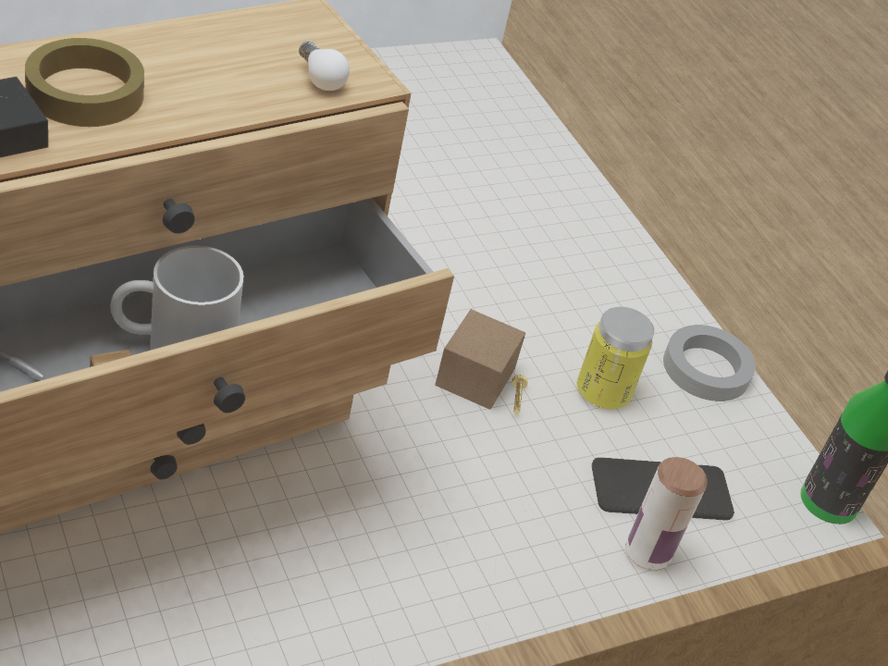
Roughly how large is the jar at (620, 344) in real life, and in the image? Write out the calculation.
Physical span ≈ 12.5 cm
Edges: (598, 406), (633, 309)
Apparent span = sqrt((633 - 598)^2 + (406 - 309)^2) = 103 px
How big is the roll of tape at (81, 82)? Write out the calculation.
Physical span ≈ 9.7 cm
Edges: (25, 82), (143, 82)
Apparent span = 143 - 25 = 118 px
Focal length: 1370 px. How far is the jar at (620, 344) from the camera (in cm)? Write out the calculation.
Distance = focal length * physical span / apparent span = 1370 * 12.5 / 103 = 166.3 cm
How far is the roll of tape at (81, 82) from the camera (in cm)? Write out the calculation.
Distance = focal length * physical span / apparent span = 1370 * 9.7 / 118 = 112.6 cm
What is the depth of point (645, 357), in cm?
160.5
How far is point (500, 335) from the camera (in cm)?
162.3
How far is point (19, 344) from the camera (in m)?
1.252
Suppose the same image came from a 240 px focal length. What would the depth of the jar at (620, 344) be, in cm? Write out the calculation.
Distance = focal length * physical span / apparent span = 240 * 12.5 / 103 = 29.1 cm
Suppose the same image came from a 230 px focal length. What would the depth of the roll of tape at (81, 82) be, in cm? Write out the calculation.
Distance = focal length * physical span / apparent span = 230 * 9.7 / 118 = 18.9 cm
